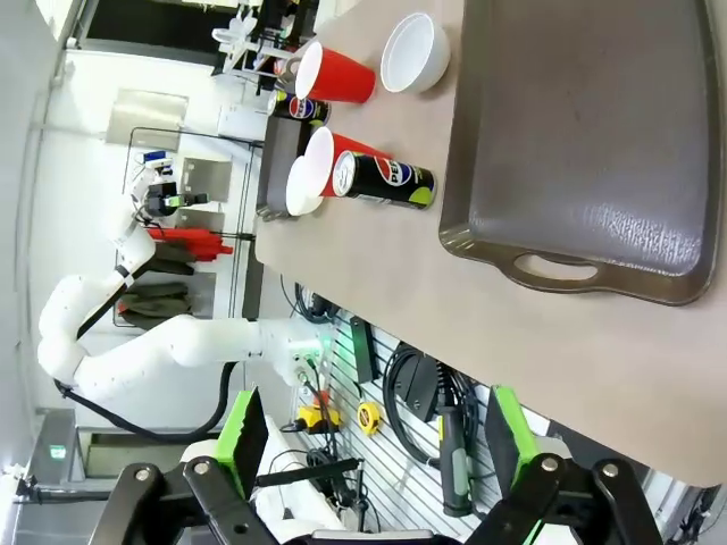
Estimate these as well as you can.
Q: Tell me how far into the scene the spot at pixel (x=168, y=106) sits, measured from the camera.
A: About 359.5 cm.
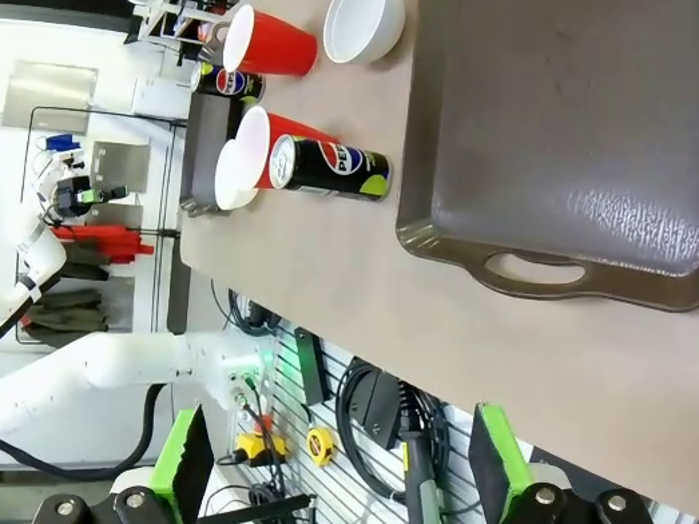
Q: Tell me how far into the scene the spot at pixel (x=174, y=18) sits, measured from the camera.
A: About 308.4 cm.
